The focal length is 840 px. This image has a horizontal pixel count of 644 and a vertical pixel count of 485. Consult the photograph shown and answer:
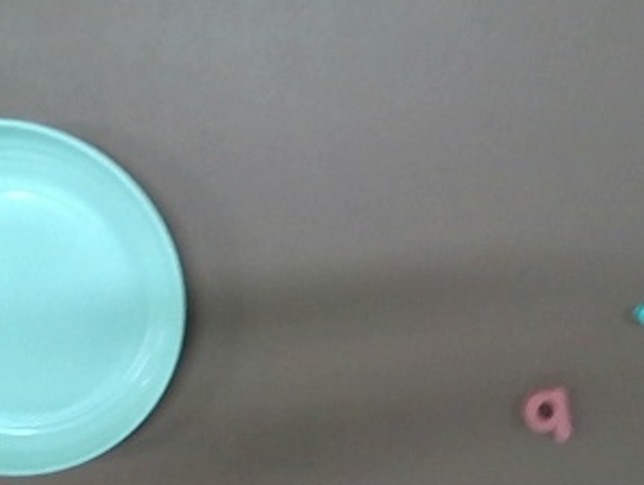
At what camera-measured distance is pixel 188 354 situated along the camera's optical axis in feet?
1.575

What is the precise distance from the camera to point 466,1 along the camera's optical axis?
47.0 centimetres

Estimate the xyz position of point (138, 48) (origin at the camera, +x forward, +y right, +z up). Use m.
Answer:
(0.458, -0.099, 0.104)

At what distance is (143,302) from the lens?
1.529 feet

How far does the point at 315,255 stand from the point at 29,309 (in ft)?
0.546

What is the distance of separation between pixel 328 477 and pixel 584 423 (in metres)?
0.158

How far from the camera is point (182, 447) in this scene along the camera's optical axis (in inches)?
19.15

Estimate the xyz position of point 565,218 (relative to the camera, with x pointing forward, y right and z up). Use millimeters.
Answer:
(489, 137, 12)

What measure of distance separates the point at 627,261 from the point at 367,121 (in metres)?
0.171

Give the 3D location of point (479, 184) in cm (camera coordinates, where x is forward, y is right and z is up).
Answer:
(48.3, 8.7, 3.1)

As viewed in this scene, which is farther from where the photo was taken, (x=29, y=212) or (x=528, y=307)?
(x=528, y=307)

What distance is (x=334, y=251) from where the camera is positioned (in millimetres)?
480

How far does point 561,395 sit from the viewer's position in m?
0.496

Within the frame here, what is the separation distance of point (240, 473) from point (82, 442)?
9.6 centimetres

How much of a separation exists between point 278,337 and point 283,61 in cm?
15.4

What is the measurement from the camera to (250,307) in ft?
1.576

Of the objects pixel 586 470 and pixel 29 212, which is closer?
pixel 29 212

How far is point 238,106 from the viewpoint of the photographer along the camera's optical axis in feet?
1.531

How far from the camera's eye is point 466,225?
485 mm

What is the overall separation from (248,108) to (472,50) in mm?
125
